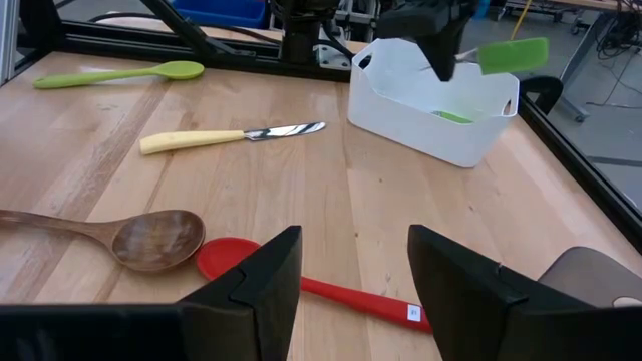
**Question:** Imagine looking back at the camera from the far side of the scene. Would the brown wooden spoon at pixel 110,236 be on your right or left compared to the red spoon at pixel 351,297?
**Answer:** right

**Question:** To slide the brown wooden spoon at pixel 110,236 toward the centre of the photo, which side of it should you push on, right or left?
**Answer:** left

